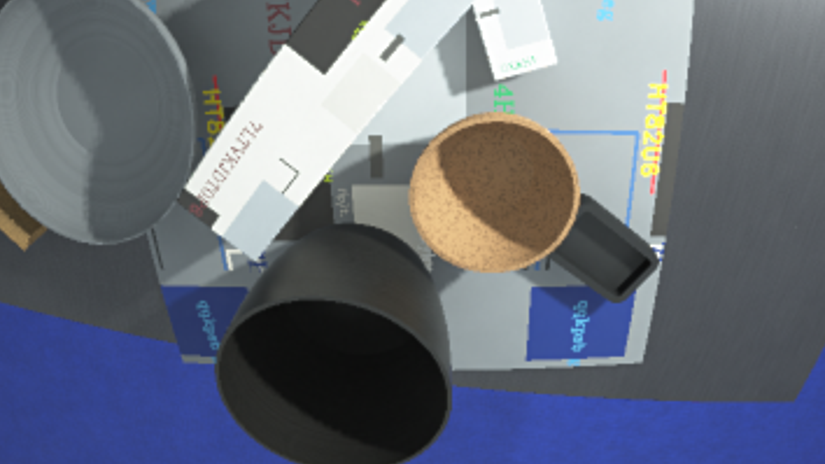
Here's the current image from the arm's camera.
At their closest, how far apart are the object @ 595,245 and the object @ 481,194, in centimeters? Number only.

1.6

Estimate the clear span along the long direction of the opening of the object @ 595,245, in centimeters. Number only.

6.9

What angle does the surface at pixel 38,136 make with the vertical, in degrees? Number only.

60

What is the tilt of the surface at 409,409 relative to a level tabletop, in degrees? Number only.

86

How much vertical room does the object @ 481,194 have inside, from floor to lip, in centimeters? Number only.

4.2

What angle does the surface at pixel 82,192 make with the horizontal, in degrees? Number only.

33

